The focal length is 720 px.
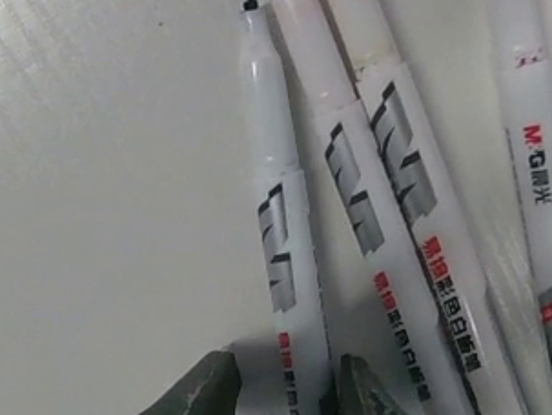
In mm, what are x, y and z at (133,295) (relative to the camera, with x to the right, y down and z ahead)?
(-28, 18, 144)

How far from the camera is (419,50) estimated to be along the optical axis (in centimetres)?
13.4

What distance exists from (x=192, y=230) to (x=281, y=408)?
0.04 meters

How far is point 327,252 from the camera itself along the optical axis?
13.9 centimetres

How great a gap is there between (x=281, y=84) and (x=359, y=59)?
0.049 ft

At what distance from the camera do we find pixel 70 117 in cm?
13.7

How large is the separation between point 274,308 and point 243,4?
0.06 m

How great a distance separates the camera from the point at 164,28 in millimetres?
134

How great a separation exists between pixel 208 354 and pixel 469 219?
0.06 m

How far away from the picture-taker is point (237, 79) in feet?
0.44

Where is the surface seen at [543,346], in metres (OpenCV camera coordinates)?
(0.057, 0.029, 0.145)

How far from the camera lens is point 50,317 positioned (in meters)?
0.14

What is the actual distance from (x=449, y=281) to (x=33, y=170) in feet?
0.27

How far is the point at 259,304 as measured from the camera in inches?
5.67

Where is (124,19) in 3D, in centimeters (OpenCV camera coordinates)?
(-2.7, -3.3, 13.4)

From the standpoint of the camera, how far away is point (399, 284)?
0.454 ft

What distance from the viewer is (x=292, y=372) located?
14.4 centimetres

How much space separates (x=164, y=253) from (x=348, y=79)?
49mm
